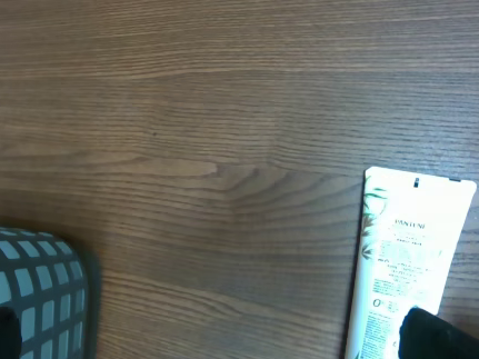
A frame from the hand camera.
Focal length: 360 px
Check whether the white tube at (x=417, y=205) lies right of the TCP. yes
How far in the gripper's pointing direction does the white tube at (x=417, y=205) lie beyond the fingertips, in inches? approx. 7.0 inches
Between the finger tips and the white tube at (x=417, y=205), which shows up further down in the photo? the finger tips
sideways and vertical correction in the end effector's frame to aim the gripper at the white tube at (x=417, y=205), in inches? 6.5 inches to the right / 2.1 inches down
